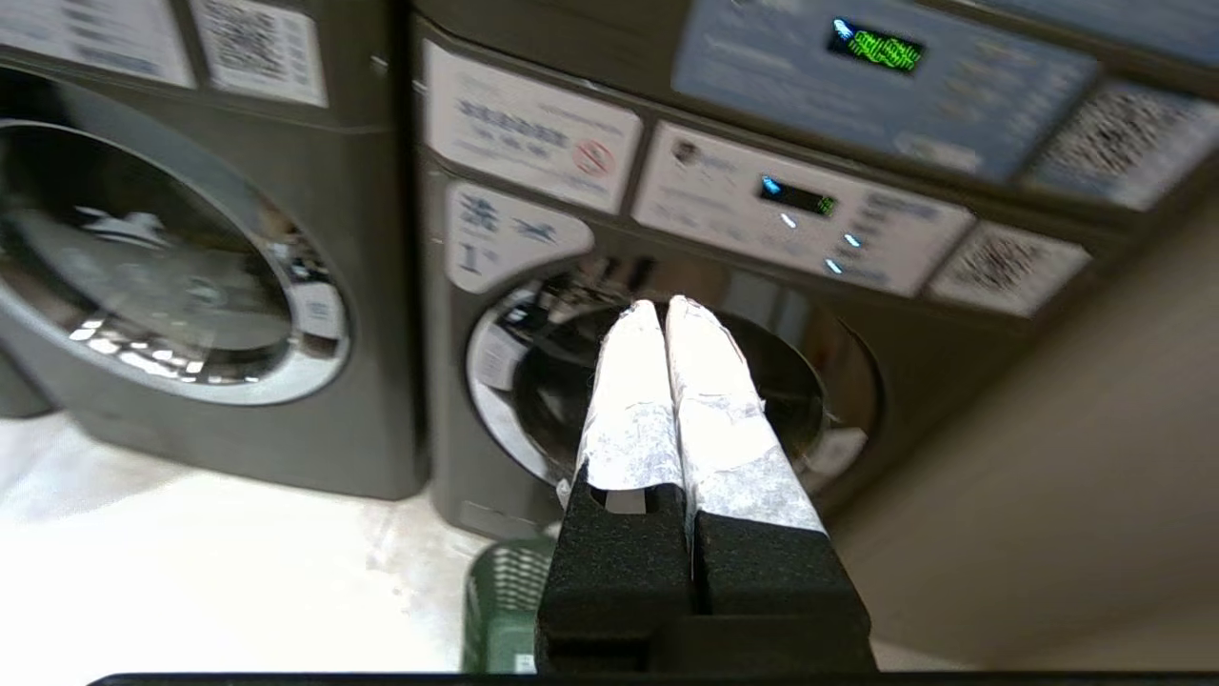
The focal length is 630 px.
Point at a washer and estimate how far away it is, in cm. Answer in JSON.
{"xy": [712, 151], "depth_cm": 52.2}
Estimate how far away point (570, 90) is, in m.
0.509
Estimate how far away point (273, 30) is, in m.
0.535
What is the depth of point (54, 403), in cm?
118.9
